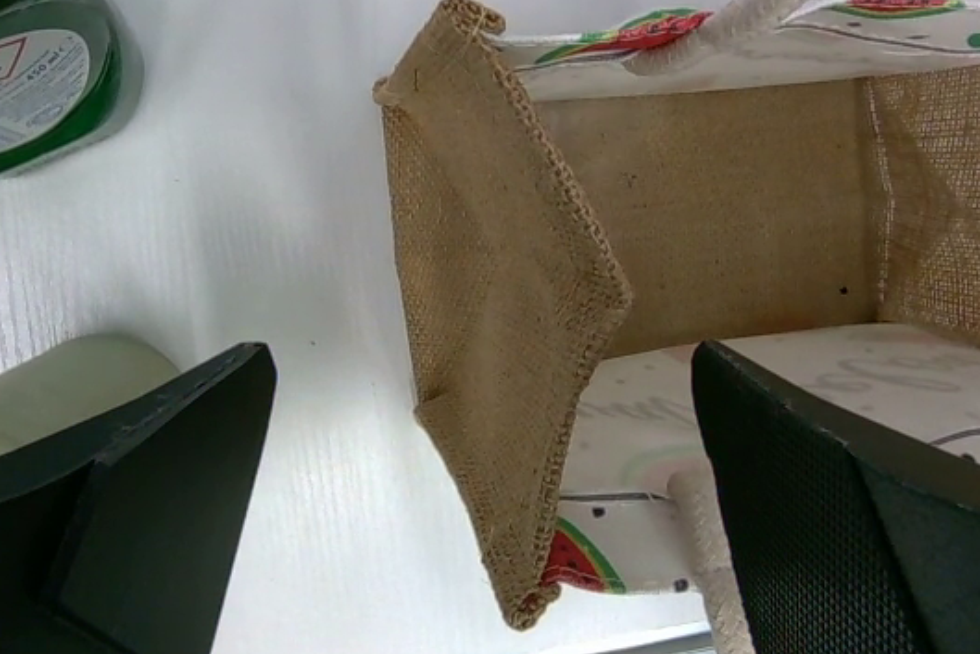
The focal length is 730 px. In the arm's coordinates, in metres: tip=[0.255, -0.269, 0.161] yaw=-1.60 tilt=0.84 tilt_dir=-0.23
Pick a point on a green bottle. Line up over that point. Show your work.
Green bottle: at (2, 62)
Going straight down, the gripper lands at: (403, 301)
Error right in the image: about -0.104 m
Error up in the image: about 0.066 m
Image right, in the arm's axes = (cos(yaw), sin(yaw)) = (cos(-1.60), sin(-1.60)) = (-0.029, -1.000)
Image up, in the arm's axes = (-sin(yaw), cos(yaw)) = (1.000, -0.029)
Move = error right * image right + error up * image up = -0.104 * (-0.029, -1.000) + 0.066 * (1.000, -0.029) = (0.069, 0.102) m
Target = tip + move = (0.255, -0.269) + (0.069, 0.102) = (0.324, -0.167) m
Distance to move = sqrt(0.069^2 + 0.102^2) = 0.123 m
Already lined up (within 0.02 m)? 0.123 >= 0.02, so no
